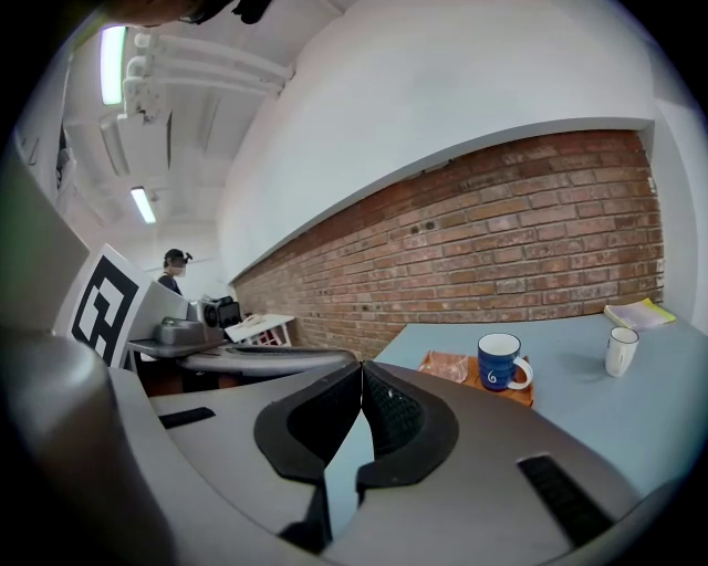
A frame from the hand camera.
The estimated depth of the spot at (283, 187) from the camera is 103.3 cm.
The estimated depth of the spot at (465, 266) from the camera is 60.3 cm.
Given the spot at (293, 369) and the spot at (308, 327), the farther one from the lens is the spot at (308, 327).
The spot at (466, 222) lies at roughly 56.5 cm from the camera.
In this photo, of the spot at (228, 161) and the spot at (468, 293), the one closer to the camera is the spot at (468, 293).
